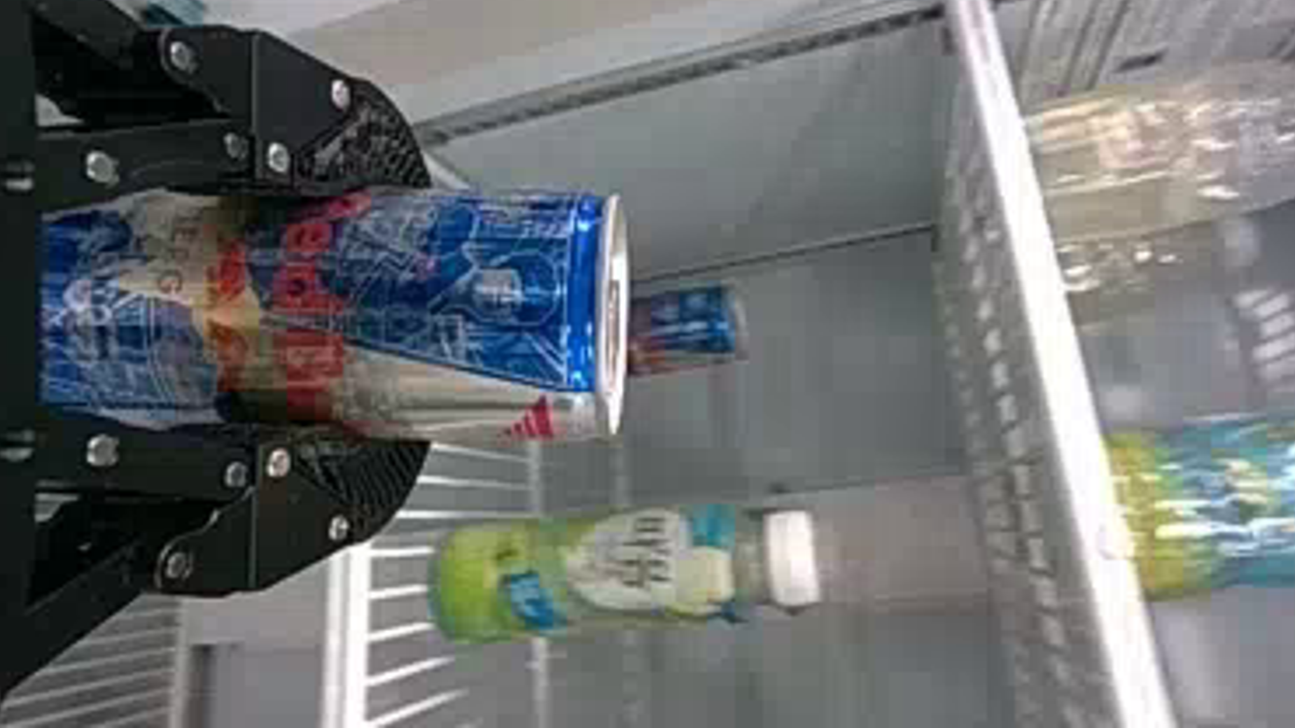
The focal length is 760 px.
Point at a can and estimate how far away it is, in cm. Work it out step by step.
Pixel: (411, 316)
Opposite edges: (332, 422), (337, 201)
Span in pixels = sqrt((337 - 332)^2 + (422 - 201)^2) = 221 px
Real span: about 4.3 cm
Distance = focal length * real span / span in pixels = 760 * 4.3 / 221 = 14.8 cm
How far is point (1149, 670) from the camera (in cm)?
22.2
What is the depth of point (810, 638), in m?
0.578
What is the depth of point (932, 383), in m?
0.602
